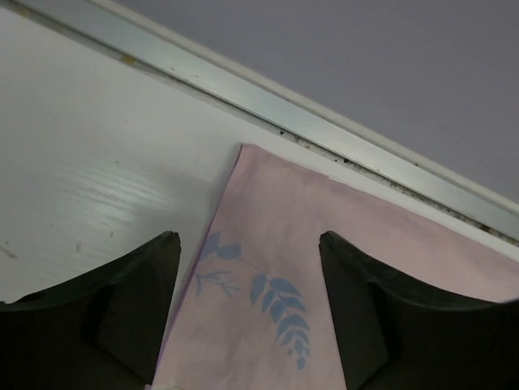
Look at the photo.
Is my end effector aligned on the pink cloth at column 256, row 288 inside 4 cm? Yes or no? Answer: No
